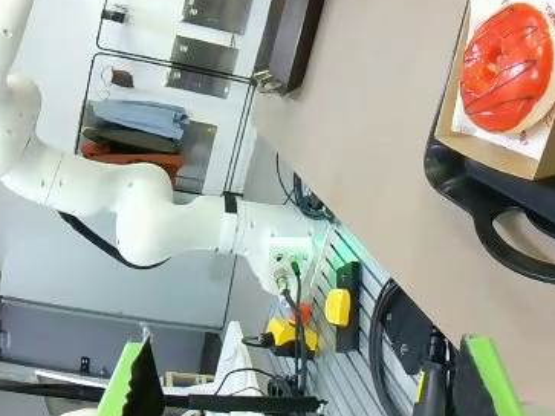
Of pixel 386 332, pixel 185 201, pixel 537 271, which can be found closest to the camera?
pixel 537 271

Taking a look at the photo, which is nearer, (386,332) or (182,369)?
(386,332)

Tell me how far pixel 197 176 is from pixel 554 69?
4.47 m

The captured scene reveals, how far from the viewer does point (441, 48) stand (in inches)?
19.46

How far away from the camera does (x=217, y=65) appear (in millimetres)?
4440

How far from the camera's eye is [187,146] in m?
4.60

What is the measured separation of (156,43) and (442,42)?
412.6 centimetres

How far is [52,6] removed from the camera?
3.99 meters

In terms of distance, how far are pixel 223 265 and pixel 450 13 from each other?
178.11 inches

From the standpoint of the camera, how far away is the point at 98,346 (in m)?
4.91

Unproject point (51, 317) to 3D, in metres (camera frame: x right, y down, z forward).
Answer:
(-2.078, 1.003, 4.745)

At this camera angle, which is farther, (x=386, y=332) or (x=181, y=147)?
(x=181, y=147)

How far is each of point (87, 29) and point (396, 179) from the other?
4159 mm

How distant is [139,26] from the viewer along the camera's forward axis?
4204 mm

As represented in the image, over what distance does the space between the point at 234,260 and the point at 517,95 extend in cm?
465.1

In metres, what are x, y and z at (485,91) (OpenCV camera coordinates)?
(0.142, -0.080, 0.357)

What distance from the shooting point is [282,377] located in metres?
1.08

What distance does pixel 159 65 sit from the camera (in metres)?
4.34

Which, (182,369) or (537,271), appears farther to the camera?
(182,369)

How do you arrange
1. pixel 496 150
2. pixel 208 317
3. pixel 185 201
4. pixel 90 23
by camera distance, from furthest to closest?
1. pixel 208 317
2. pixel 90 23
3. pixel 185 201
4. pixel 496 150

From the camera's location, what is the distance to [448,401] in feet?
1.95

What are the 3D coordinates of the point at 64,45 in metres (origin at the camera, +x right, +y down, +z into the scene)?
(-1.714, -1.294, 4.104)

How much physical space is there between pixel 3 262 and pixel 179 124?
6.620ft
